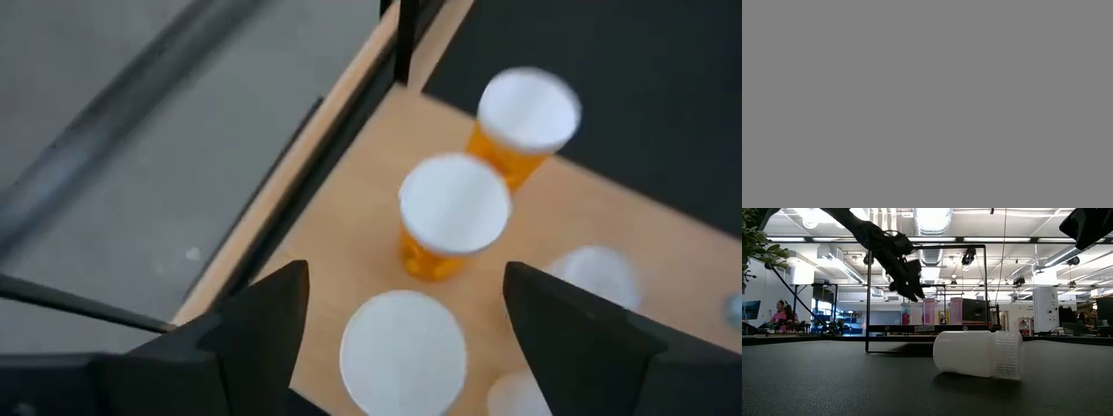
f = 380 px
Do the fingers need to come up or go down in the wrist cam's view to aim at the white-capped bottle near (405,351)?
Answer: down
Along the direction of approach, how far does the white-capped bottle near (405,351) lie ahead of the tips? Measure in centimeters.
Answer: 0.6 cm
